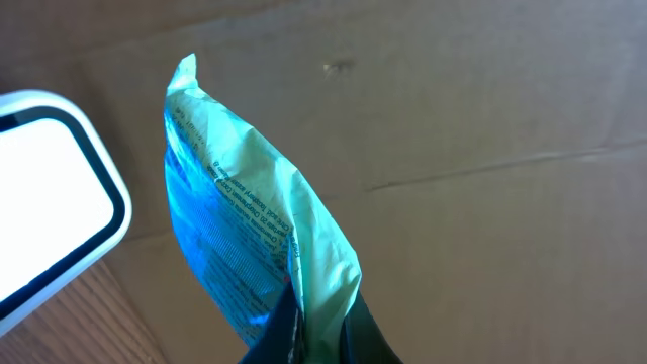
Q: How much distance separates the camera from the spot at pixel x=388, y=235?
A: 28.5 cm
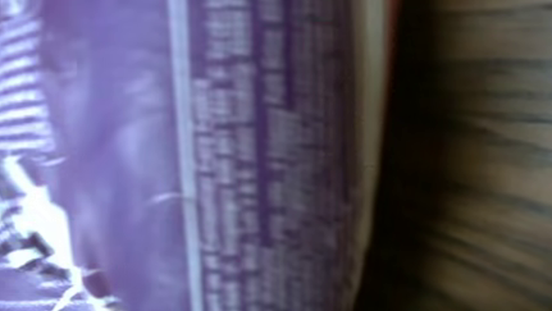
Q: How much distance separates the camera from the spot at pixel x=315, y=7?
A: 5.8 cm
